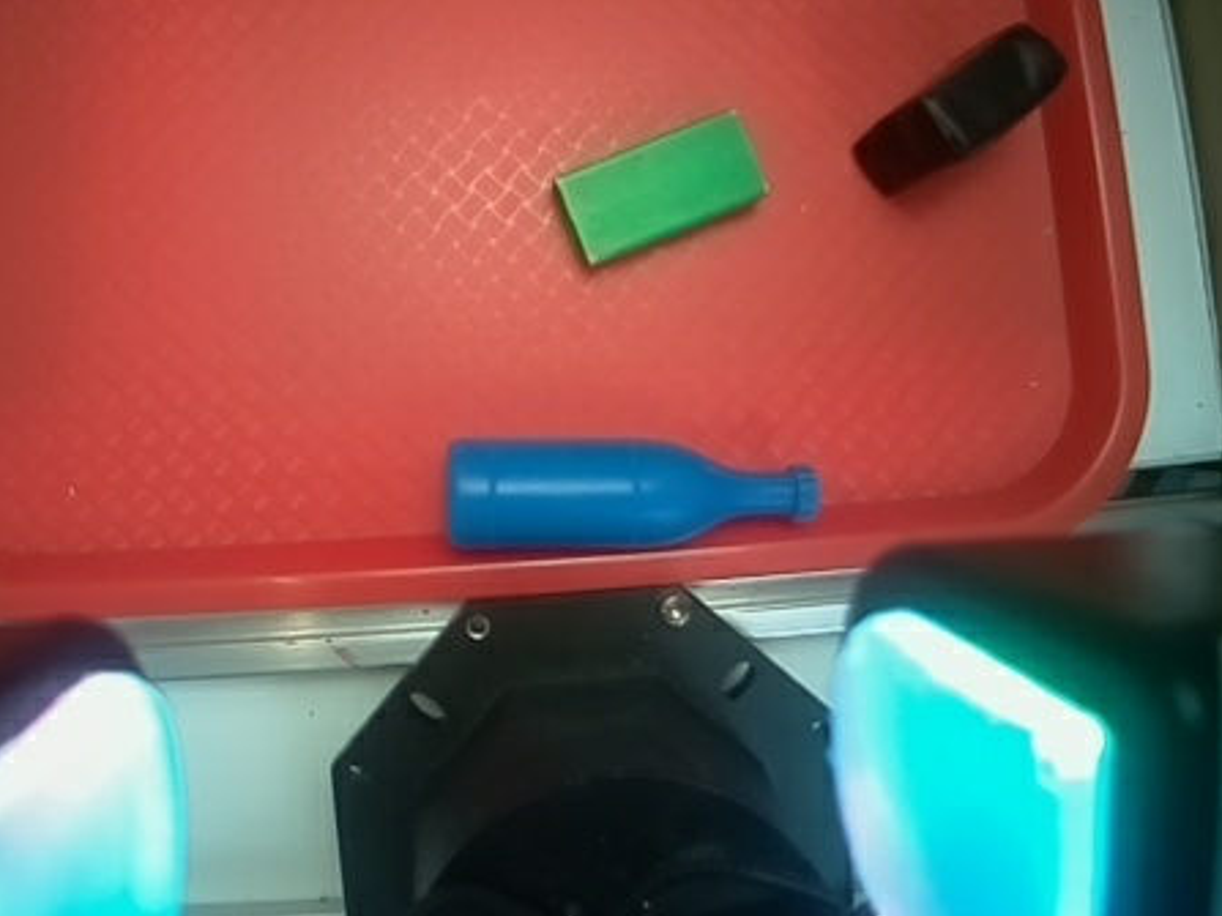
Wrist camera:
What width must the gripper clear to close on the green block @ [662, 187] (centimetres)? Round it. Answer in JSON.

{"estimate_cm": 3}

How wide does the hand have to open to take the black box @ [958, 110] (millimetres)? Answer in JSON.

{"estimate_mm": 24}

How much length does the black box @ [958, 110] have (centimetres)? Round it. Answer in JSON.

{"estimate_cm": 6}

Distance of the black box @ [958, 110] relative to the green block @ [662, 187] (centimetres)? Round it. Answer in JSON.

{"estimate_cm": 9}

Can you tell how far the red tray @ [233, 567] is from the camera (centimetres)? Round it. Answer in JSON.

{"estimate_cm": 27}

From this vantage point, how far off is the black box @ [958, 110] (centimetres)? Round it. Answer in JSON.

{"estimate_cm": 25}

